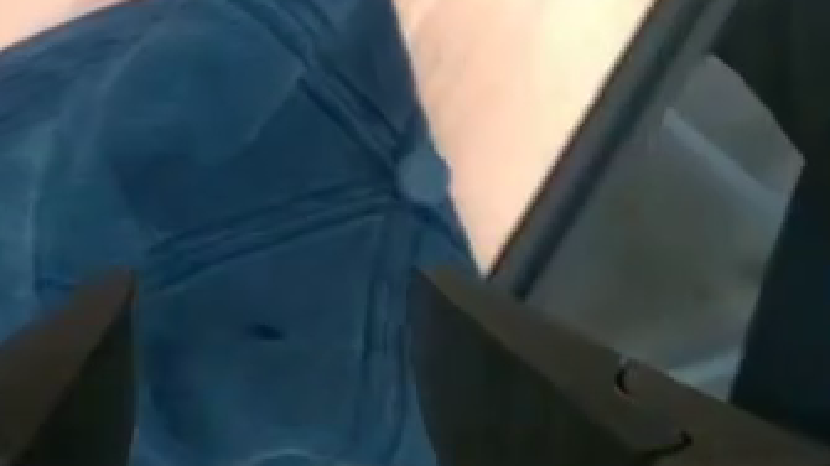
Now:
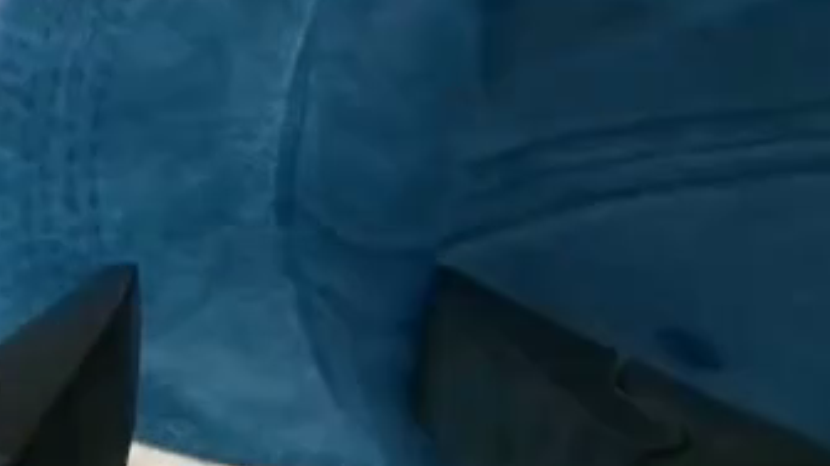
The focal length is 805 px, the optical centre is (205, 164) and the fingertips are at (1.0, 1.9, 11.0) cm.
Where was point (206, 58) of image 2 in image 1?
out of view
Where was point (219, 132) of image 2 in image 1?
out of view
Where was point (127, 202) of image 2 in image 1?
out of view
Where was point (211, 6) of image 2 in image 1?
out of view
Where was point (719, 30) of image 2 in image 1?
[229, 170]
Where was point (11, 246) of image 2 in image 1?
out of view
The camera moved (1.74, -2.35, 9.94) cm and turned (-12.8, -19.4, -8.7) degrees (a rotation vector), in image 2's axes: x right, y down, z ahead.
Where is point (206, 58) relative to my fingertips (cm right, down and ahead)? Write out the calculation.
Match in image 1: out of view, so can't triangulate
Estimated depth ≈ 13.1 cm
Right of the camera = (x - centre x) · depth / focal length = (206 - 205) · 13.1 / 805 = 0.0 cm
Down from the camera = (y - centre y) · depth / focal length = (58 - 164) · 13.1 / 805 = -1.7 cm
Offset = (right, down, depth) - fingertips = (0.0, -1.7, 13.1) - (1.0, 1.9, 11.0) = (-1.0, -3.6, 2.1) cm
Between the fingers? no
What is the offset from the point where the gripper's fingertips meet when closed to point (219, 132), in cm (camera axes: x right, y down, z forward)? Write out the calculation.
Match in image 1: out of view, so can't triangulate
Estimated depth ≈ 13.4 cm
Right of the camera = (x - centre x) · depth / focal length = (219 - 205) · 13.4 / 805 = 0.2 cm
Down from the camera = (y - centre y) · depth / focal length = (132 - 164) · 13.4 / 805 = -0.5 cm
Offset = (right, down, depth) - fingertips = (0.2, -0.5, 13.4) - (1.0, 1.9, 11.0) = (-0.8, -2.4, 2.4) cm
Between the fingers? no
